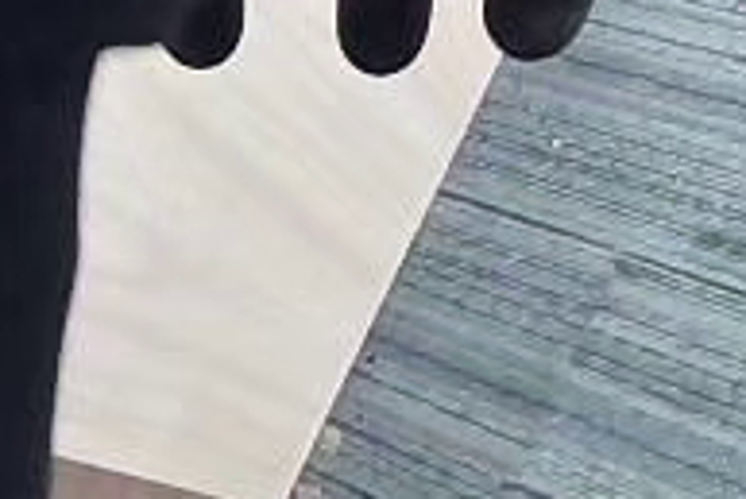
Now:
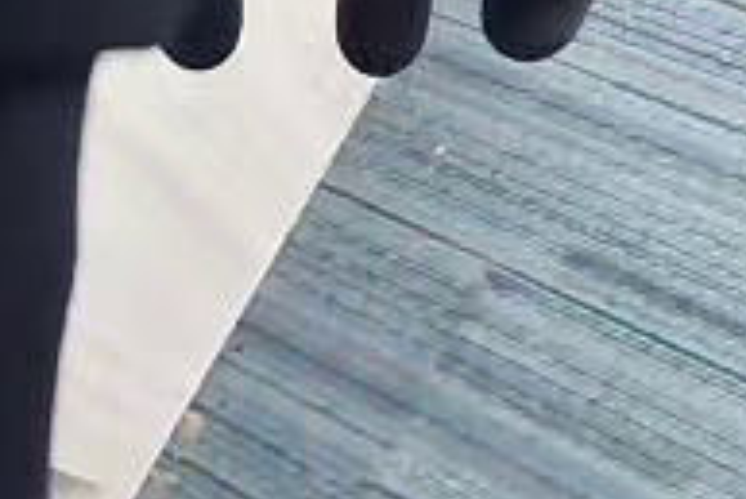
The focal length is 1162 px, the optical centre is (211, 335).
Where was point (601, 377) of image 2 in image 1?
[743, 357]
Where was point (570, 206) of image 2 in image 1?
[696, 187]
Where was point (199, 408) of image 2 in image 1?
[336, 422]
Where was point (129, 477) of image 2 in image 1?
[273, 495]
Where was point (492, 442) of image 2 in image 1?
[635, 433]
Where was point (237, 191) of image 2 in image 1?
[352, 206]
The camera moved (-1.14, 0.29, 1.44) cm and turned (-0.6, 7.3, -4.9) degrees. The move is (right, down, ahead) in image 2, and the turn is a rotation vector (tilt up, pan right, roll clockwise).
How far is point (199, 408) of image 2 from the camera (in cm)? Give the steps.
In image 1: (336, 422)
Lens distortion: small
Corrected for the turn = (336, 422) rotated by (0.6, -7.3, 4.9) degrees = (180, 413)
Disparity in x = 180 - 199 = -19 px
Pixels from centre = 180 - 211 = -31 px
Depth = (focal length * move right - pixels from centre * move ahead) / disparity = (1162 * (-1.14) - (-31) * 1.44) / (-19) = (-1324.68 - (-44.64)) / (-19) = -1280.04 / (-19) = 67.4 cm
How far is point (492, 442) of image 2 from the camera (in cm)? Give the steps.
In image 1: (635, 433)
Lens distortion: small
Corrected for the turn = (635, 433) rotated by (0.6, -7.3, 4.9) degrees = (465, 446)
Disparity in x = 465 - 492 = -27 px
Pixels from centre = 465 - 211 = 254 px
Depth = (focal length * move right - pixels from centre * move ahead) / disparity = (1162 * (-1.14) - 254 * 1.44) / (-27) = (-1324.68 - 365.76) / (-27) = -1690.44 / (-27) = 62.6 cm
